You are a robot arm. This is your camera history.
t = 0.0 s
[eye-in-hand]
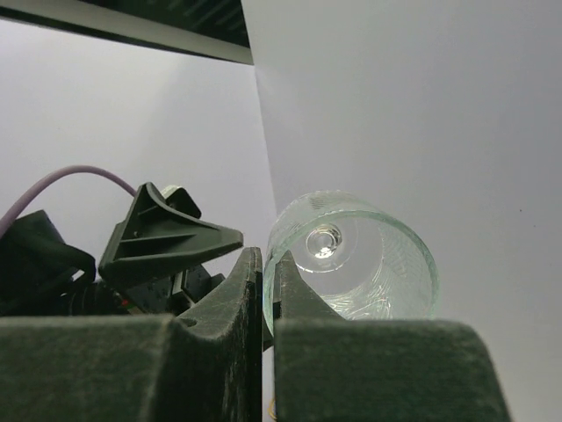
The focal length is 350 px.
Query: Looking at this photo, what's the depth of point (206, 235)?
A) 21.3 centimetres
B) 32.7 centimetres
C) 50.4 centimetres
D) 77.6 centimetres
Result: A
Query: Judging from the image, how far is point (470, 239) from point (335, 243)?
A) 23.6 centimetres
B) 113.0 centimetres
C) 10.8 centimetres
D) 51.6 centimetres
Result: D
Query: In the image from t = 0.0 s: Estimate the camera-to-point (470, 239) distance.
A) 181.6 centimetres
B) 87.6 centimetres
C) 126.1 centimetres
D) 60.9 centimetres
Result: D
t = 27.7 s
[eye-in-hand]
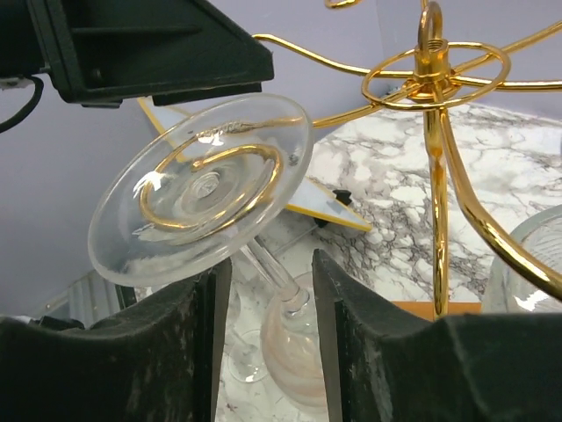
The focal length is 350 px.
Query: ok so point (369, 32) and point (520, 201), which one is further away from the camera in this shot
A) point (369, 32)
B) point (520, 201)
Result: A
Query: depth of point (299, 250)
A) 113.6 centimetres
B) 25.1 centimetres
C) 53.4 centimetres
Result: C
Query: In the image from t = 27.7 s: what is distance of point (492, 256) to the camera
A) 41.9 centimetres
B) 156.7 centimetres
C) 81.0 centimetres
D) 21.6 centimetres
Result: A
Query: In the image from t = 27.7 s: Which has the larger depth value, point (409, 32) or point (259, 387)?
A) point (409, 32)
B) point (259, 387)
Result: A
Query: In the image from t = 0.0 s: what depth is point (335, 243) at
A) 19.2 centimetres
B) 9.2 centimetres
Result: A
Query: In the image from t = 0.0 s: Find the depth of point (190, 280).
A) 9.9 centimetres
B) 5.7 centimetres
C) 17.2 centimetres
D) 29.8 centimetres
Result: D
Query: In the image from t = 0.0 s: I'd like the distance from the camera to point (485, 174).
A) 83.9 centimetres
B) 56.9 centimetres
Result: B
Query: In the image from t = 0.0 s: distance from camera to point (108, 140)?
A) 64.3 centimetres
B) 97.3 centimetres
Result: A
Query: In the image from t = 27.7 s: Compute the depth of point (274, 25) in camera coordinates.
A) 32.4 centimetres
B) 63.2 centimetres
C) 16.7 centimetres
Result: B
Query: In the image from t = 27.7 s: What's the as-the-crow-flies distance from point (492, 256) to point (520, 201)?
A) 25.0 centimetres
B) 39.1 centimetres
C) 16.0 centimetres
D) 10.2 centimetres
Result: D
